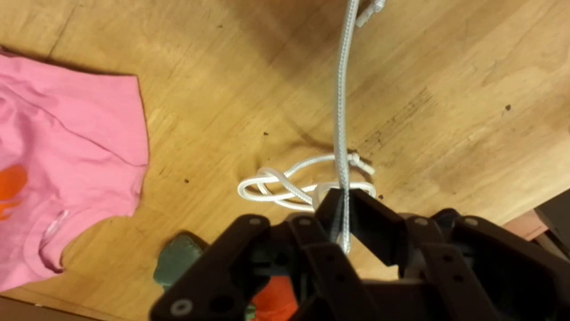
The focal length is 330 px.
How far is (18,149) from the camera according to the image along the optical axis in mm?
260

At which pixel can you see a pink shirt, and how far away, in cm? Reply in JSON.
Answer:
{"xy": [84, 138], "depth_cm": 27.8}

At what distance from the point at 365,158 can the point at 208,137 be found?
14.8 centimetres

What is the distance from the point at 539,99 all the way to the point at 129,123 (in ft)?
1.154

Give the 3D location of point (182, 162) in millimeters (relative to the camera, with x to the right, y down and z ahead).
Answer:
(-97, 0, 305)

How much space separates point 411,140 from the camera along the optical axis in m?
0.302

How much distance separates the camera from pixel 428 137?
301 millimetres

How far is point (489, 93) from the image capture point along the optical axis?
278 mm

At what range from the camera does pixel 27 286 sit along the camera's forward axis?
1.326 feet

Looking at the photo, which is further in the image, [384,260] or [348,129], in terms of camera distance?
[348,129]

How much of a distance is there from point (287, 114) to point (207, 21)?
0.095 m

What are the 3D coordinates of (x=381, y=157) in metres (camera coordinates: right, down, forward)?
(0.092, -0.005, 0.313)

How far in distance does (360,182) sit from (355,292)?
0.247 meters

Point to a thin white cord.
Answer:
[340,111]

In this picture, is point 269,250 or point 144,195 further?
point 144,195

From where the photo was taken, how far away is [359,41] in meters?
0.246

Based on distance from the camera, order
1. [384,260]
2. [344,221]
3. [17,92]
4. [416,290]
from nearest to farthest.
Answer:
[416,290] < [384,260] < [344,221] < [17,92]

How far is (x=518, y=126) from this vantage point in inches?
11.78

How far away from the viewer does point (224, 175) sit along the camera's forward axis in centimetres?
31.7
